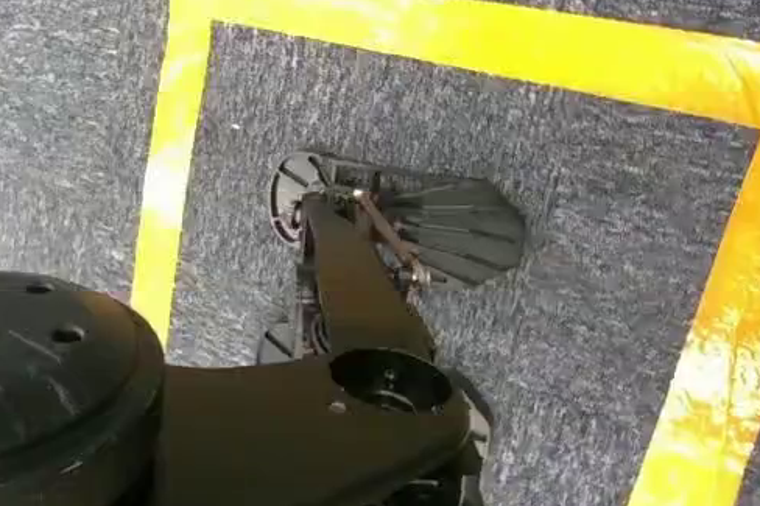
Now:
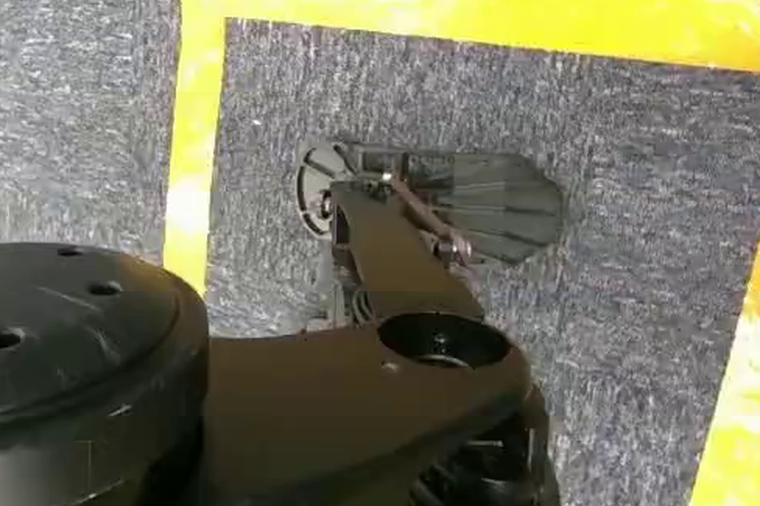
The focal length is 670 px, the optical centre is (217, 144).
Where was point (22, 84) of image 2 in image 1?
[6, 69]
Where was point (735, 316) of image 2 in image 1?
[678, 350]
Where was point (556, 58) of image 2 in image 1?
[530, 89]
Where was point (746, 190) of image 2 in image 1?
[698, 231]
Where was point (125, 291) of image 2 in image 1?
[87, 338]
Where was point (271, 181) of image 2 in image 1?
[246, 185]
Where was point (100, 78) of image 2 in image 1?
[84, 69]
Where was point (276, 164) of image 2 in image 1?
[252, 169]
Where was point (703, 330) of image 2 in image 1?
[647, 361]
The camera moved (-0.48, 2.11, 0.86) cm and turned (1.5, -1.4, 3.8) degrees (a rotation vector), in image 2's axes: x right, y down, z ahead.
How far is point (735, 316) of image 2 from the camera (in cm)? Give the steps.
Match in image 1: (678, 350)
Lens distortion: too large to triangulate
Depth ~ 50.1 cm
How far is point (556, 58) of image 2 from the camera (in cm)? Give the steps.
Match in image 1: (530, 89)
Lens distortion: small
With the camera's turn undone = (530, 89) rotated by (-1.5, 1.4, -3.8) degrees = (546, 85)
Shift in y = 85 - 58 = 27 px
Pixels from centre = 85 - 144 = -59 px
Depth = (focal length * move down - pixels from centre * move ahead) / shift = (670 * 2.11 - (-59) * 0.86) / 27 = (1413.7 - (-50.74)) / 27 = 1464.44 / 27 = 54.2 cm
